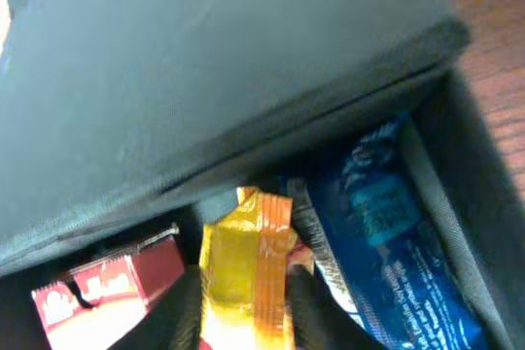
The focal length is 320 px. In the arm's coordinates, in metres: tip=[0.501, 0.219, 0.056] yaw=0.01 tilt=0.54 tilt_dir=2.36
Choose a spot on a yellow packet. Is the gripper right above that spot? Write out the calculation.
Yellow packet: at (246, 254)
Going straight down, the gripper lands at: (242, 289)
Error right in the picture ≈ 0.002 m
Error up in the picture ≈ 0.011 m
Picture right, in the arm's axes = (cos(yaw), sin(yaw)) = (cos(0.01), sin(0.01)) = (1.000, 0.010)
Picture up, in the arm's axes = (-sin(yaw), cos(yaw)) = (-0.010, 1.000)
Move = error right × picture right + error up × picture up = 0.002 × (1.000, 0.010) + 0.011 × (-0.010, 1.000) = (0.002, 0.011) m
Goal = tip + move = (0.501, 0.219) + (0.002, 0.011) = (0.503, 0.230) m
Length of the move = √(0.002² + 0.011²) = 0.011 m
Lined up (within 0.02 m)? 0.011 < 0.02, so yes
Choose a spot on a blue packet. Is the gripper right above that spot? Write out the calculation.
Blue packet: at (382, 224)
Going straight down, the gripper lands at: (242, 289)
Error right in the picture ≈ 0.038 m
Error up in the picture ≈ 0.019 m
Picture right, in the arm's axes = (cos(yaw), sin(yaw)) = (cos(0.01), sin(0.01)) = (1.000, 0.010)
Picture up, in the arm's axes = (-sin(yaw), cos(yaw)) = (-0.010, 1.000)
Move = error right × picture right + error up × picture up = 0.038 × (1.000, 0.010) + 0.019 × (-0.010, 1.000) = (0.038, 0.019) m
Goal = tip + move = (0.501, 0.219) + (0.038, 0.019) = (0.539, 0.238) m
Length of the move = √(0.038² + 0.019²) = 0.042 m
Lined up (within 0.02 m)? 0.042 ≥ 0.02, so no
